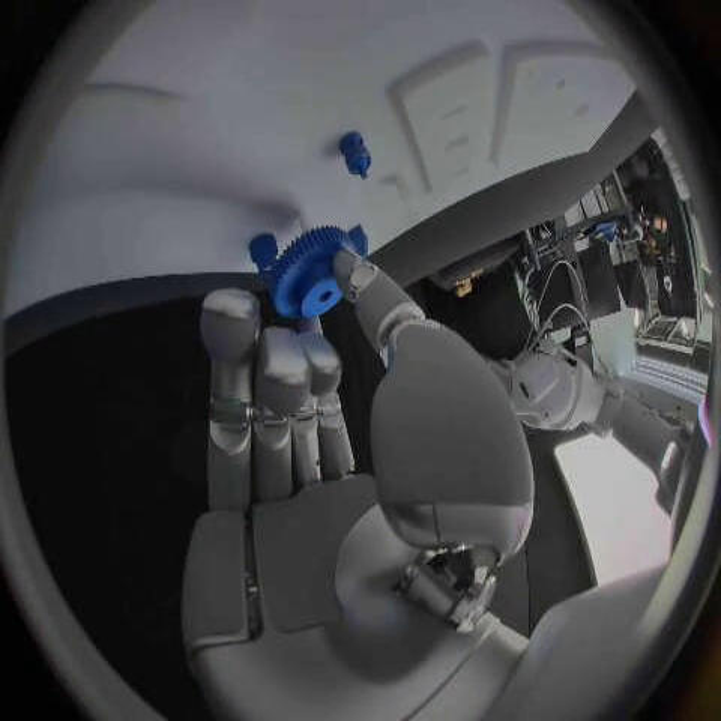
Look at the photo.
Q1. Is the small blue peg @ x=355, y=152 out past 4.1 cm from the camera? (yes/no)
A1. yes

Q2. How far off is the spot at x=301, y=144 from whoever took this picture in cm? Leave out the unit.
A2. 8.0

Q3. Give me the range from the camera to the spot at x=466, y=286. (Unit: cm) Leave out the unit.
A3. 168.9

